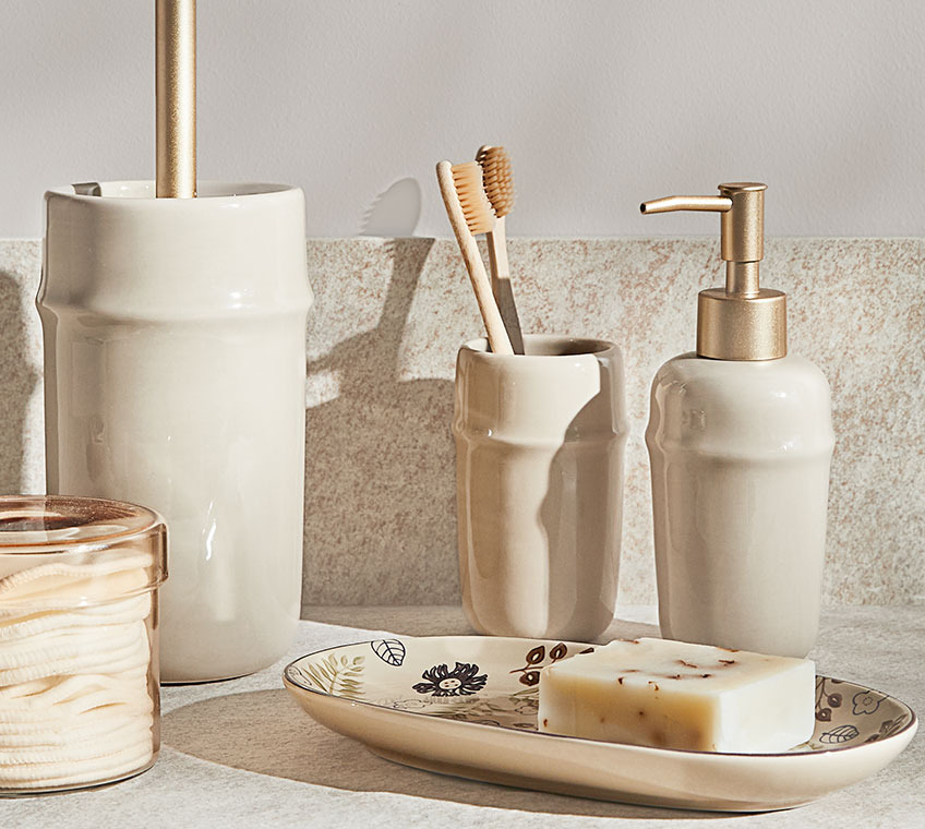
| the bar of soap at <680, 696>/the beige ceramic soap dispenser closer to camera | the bar of soap |
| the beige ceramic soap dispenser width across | 6.8 cm |
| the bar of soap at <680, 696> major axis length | 9.0 cm |
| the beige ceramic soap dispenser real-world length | 17.5 cm |
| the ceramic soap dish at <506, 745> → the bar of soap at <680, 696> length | 5.8 cm |
